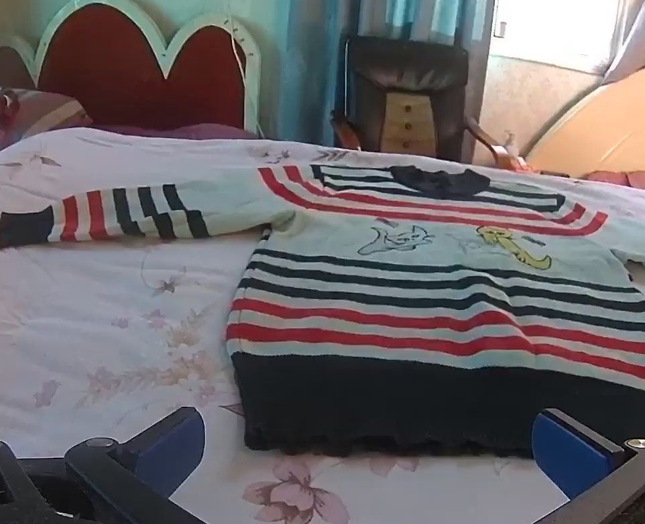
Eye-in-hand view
the depth at pixel (x=444, y=59)? Answer in a sentence.

Pixel (x=444, y=59) sits 1.649 m from the camera.

Point to the floral bedspread, then give the depth in m. (Use 'absent' if it's out of view.)

(x=35, y=332), 0.393 m

Tell me how far into the scene pixel (x=99, y=141) sits, measured from the camera. Answer in a sentence.

The distance between the lens and pixel (x=99, y=141) is 0.831 m.

